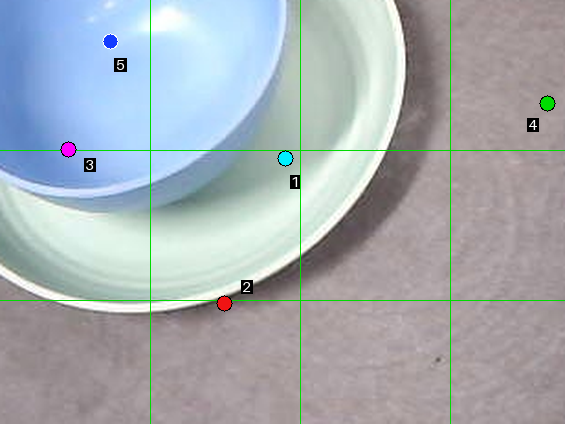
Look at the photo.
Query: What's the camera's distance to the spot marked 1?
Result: around 13.3 inches
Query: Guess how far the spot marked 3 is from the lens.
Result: around 13.5 inches
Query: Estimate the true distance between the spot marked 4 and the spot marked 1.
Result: around 4.2 inches
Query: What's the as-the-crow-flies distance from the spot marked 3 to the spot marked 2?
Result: around 3.7 inches
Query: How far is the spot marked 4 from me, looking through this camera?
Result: around 13.4 inches
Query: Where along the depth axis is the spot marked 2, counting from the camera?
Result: around 12.6 inches
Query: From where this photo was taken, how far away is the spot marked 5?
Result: around 14.3 inches
